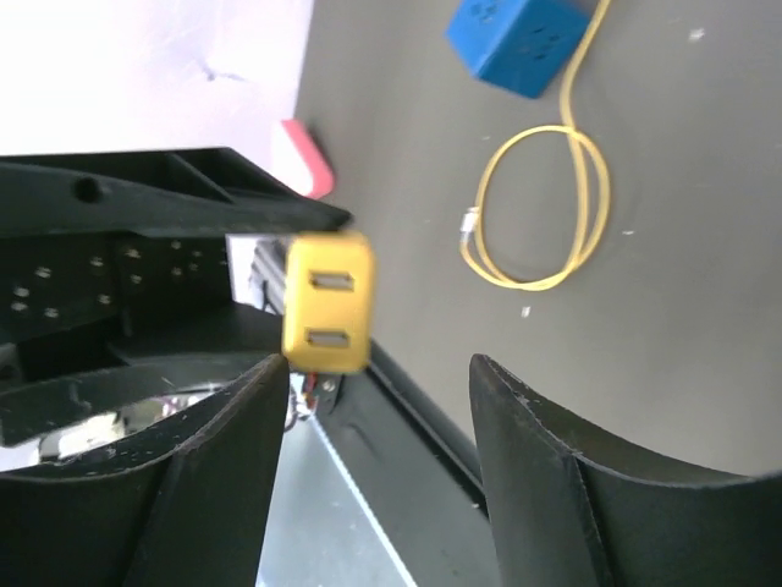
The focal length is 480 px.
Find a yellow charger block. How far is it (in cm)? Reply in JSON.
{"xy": [330, 278], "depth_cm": 14.1}
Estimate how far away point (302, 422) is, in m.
0.660
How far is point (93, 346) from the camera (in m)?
0.186
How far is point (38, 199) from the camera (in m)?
0.142
